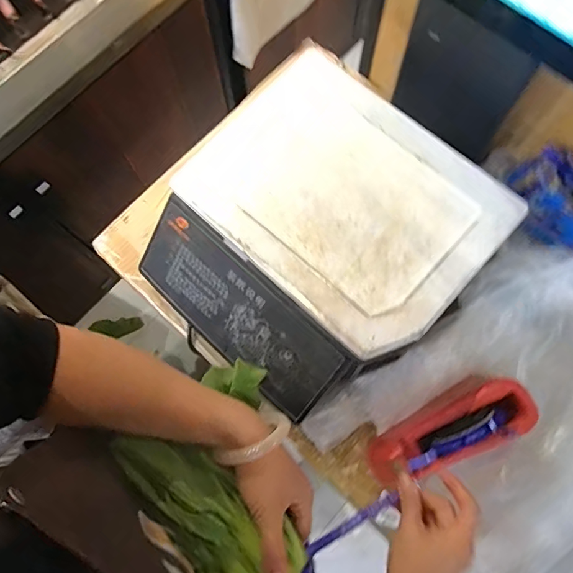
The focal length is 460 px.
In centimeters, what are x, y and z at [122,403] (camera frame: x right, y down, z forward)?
(-12.7, 9.1, 36.1)

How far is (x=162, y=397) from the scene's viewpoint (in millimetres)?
367

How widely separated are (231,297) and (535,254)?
1.431ft

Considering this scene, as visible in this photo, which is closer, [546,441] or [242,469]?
[242,469]

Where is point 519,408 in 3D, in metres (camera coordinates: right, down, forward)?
(0.286, 0.149, 0.573)

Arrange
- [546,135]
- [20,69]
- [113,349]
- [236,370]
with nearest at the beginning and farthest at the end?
[113,349] → [236,370] → [546,135] → [20,69]

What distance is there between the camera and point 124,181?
1.235 m

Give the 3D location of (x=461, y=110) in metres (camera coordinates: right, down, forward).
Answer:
(0.226, -0.228, 0.598)

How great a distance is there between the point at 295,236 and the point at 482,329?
1.052ft

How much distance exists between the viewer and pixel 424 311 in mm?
531

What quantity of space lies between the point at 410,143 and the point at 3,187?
0.741 metres

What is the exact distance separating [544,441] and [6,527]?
65.2 centimetres

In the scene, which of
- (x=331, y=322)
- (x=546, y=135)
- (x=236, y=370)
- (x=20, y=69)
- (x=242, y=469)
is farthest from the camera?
(x=20, y=69)

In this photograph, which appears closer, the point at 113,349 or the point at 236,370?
the point at 113,349

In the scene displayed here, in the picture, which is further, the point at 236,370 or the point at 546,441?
the point at 546,441

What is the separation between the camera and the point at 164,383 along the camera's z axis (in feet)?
1.209

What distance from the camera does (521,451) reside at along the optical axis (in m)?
0.648

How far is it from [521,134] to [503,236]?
0.695 feet

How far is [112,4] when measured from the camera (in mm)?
805

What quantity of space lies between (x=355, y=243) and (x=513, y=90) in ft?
0.842

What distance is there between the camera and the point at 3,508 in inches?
8.83

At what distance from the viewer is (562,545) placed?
1.948 ft

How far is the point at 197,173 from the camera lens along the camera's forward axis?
57.3 centimetres
